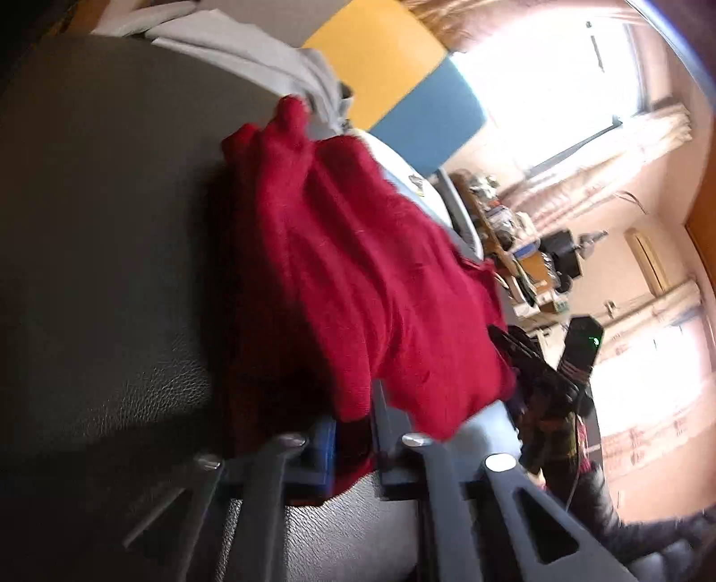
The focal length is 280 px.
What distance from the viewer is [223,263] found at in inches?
6.27

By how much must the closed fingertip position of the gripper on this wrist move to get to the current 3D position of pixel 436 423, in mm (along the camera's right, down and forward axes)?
(59, 44, 43)

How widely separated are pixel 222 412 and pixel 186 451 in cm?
3.0

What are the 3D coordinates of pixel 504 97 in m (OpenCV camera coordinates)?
(0.817, -1.145, 0.970)

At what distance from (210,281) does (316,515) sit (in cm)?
15.6

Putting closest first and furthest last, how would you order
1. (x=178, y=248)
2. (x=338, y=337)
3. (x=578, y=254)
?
(x=338, y=337), (x=178, y=248), (x=578, y=254)

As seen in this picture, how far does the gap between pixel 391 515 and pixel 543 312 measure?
3.183 m

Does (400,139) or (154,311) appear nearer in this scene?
(154,311)

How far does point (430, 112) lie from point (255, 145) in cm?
99.8

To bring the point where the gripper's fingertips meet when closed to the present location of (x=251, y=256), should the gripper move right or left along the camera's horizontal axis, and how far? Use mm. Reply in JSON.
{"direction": "left", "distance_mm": 47}

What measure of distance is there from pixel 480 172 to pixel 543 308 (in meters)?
1.871

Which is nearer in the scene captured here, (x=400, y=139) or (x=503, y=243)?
(x=400, y=139)

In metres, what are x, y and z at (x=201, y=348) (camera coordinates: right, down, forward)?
(-0.081, 0.020, 0.129)

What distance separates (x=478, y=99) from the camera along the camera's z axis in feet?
2.583

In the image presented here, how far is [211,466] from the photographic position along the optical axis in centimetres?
6.5

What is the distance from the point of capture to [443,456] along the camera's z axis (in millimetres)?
69

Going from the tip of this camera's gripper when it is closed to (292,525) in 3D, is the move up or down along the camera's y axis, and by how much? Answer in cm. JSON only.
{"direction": "down", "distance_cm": 8.9}

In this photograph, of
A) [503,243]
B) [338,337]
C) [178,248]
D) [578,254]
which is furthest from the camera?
[578,254]

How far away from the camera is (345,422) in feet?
0.324

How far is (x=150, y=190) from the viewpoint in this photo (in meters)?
0.134

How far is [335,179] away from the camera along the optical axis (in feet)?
0.554

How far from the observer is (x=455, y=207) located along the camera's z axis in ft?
3.234

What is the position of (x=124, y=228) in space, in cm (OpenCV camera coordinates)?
(-13.4, -4.8, 11.4)

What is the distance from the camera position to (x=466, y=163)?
1.343 meters

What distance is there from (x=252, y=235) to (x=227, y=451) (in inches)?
4.25

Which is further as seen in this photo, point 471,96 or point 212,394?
point 471,96

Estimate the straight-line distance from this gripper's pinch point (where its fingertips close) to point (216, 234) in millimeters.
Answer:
128
